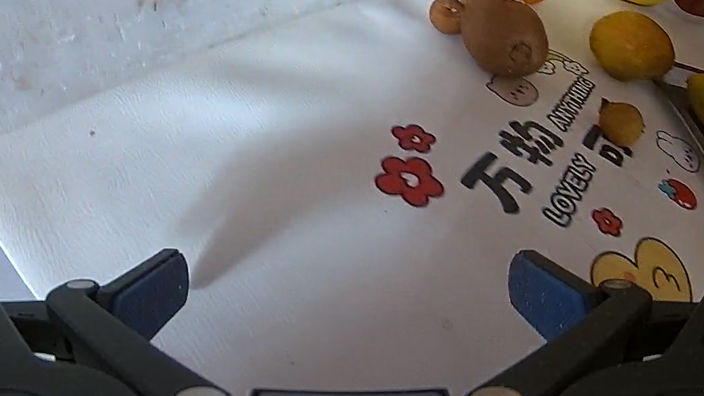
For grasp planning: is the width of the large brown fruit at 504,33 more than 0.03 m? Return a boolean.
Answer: True
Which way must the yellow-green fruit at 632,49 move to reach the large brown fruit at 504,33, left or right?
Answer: Left.
